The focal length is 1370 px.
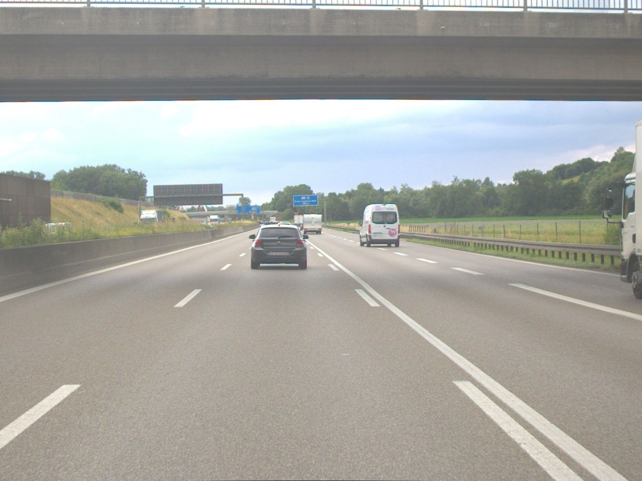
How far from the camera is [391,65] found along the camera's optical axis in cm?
3214

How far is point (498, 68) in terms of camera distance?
32675mm

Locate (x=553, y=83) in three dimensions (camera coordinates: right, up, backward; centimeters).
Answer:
(598, 402, -3533)

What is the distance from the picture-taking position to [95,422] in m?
10.3

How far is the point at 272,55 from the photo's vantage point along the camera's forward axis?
104ft

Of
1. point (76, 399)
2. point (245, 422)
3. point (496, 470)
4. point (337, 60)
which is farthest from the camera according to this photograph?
point (337, 60)

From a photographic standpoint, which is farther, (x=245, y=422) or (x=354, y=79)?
(x=354, y=79)

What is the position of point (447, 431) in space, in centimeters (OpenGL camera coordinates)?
(90, -135, -981)

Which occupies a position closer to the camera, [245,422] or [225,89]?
[245,422]

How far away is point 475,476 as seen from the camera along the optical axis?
813cm

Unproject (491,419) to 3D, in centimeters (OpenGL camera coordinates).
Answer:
(128, -134, -1034)

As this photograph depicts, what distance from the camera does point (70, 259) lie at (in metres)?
38.0

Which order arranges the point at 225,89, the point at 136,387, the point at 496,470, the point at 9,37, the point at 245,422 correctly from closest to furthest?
the point at 496,470
the point at 245,422
the point at 136,387
the point at 9,37
the point at 225,89

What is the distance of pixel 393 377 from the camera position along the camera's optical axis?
1329cm

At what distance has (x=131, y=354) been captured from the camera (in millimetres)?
15492

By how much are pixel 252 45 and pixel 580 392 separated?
20.6 metres

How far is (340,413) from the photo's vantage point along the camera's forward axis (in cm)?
1072

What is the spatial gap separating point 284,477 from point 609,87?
104 feet

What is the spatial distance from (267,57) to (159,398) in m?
20.6

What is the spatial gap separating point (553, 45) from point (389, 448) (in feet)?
81.3

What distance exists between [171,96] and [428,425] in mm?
28685

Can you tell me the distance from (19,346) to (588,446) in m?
9.24
